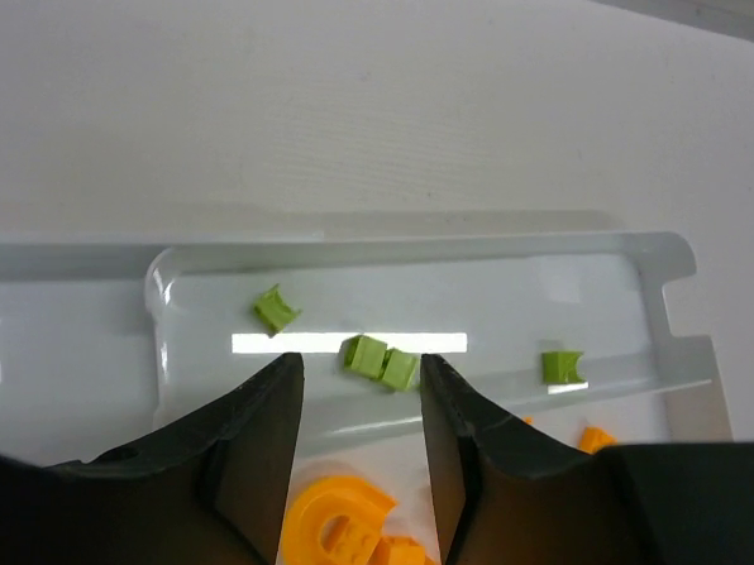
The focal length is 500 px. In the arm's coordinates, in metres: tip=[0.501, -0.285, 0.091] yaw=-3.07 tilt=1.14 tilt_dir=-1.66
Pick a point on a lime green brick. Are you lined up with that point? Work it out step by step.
Lime green brick: pixel (559, 365)
Going straight down, the gripper lands at: (321, 382)
Gap right in the picture ≈ 0.116 m
Gap up in the picture ≈ 0.009 m
Picture right, in the arm's axes = (cos(yaw), sin(yaw)) = (cos(-3.07), sin(-3.07)) = (-0.997, -0.072)
Picture up, in the arm's axes = (-sin(yaw), cos(yaw)) = (0.072, -0.997)
Move = gap right × picture right + gap up × picture up = 0.116 × (-0.997, -0.072) + 0.009 × (0.072, -0.997) = (-0.115, -0.017) m
Goal = tip + move = (0.501, -0.285) + (-0.115, -0.017) = (0.386, -0.302) m
Distance to move = √((-0.115)² + (-0.017)²) = 0.116 m
Lined up (within 0.02 m)? 0.116 ≥ 0.02, so no
